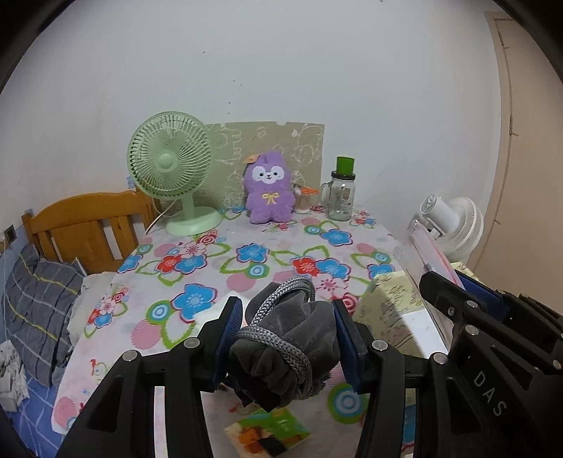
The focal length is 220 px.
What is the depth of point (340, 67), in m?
0.506
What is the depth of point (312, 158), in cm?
66.5
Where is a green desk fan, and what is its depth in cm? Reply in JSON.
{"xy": [169, 152], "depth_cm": 38.7}
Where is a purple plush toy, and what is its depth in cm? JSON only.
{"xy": [270, 201], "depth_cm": 57.9}
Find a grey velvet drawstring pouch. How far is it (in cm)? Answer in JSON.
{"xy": [288, 344], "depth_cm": 7.6}
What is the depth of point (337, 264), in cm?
44.2
